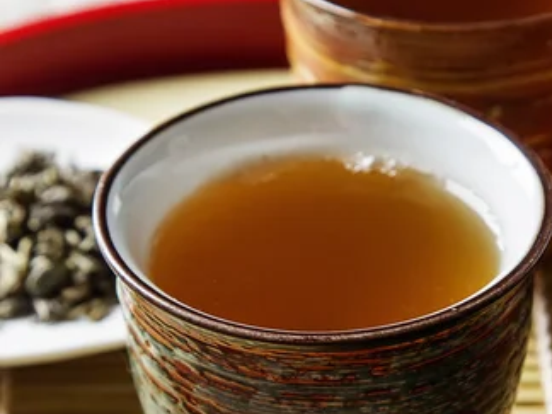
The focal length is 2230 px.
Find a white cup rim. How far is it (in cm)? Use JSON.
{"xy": [319, 338], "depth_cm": 35.8}
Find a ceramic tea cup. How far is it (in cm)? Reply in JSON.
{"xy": [327, 394], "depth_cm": 36.8}
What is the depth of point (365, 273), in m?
0.408
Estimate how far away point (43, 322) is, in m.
0.473
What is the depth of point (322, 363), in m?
0.363
